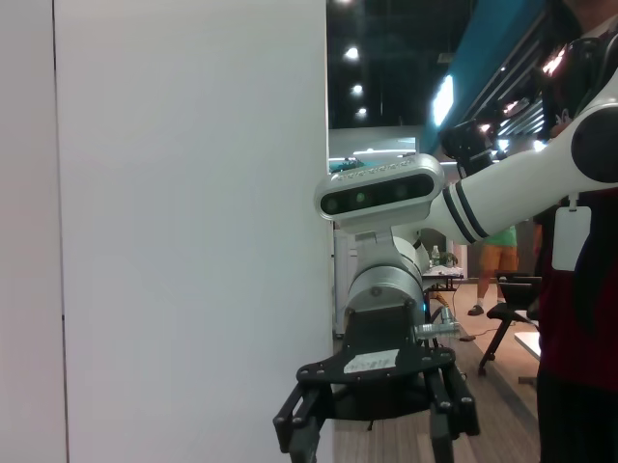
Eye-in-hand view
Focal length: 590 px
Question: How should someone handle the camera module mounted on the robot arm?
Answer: Hold it by its casing and avoid touching or bumping the lenses on its dark front.

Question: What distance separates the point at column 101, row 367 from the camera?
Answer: 855 mm

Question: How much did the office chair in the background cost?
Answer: I can't tell the chair's price from the photo.

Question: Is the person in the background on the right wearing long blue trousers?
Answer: No, orange shorts.

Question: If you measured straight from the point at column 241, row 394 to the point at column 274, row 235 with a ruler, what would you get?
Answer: 227 mm

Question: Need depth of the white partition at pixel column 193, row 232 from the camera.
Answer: 811 mm

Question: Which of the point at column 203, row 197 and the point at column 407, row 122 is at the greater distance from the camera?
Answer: the point at column 407, row 122

